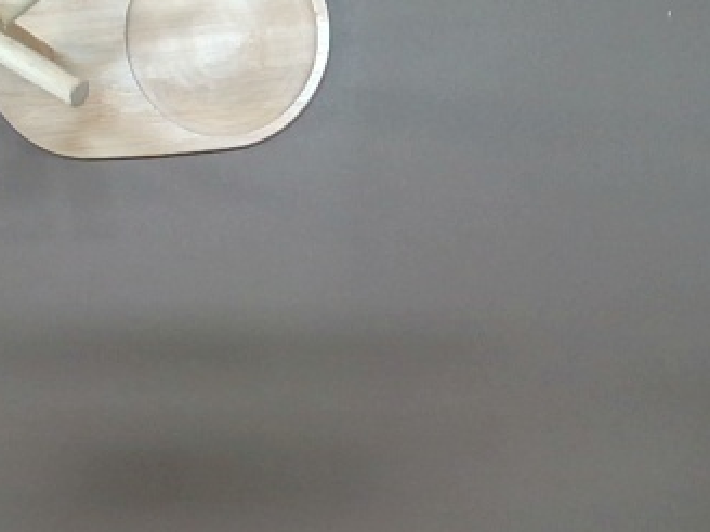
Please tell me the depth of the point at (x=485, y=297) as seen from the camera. Its depth is about 22.9 inches.
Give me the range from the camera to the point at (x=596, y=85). That's 22.6 inches.
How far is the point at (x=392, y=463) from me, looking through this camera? The camera is 23.1 inches from the point at (x=392, y=463).
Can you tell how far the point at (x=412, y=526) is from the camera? About 23.4 inches from the camera.
